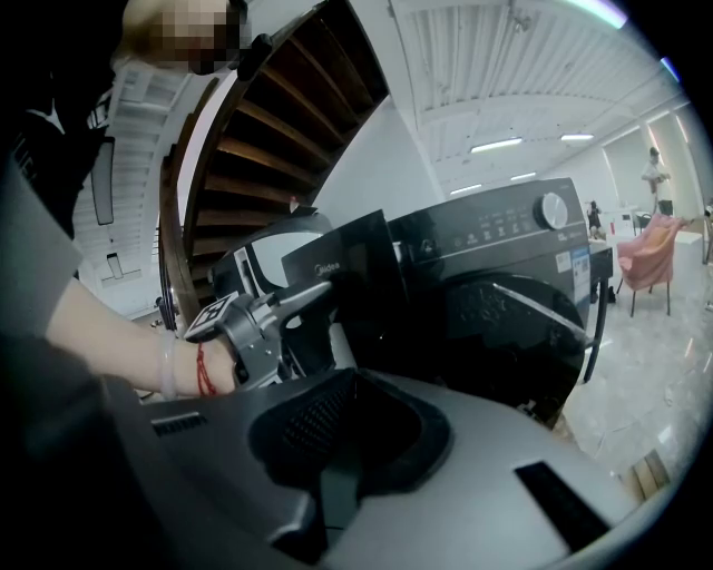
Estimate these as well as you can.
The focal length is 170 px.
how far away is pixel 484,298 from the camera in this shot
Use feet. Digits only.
0.8
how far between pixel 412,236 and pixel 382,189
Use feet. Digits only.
5.3
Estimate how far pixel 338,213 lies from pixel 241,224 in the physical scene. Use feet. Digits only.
3.3
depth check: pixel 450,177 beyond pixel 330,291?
Yes.
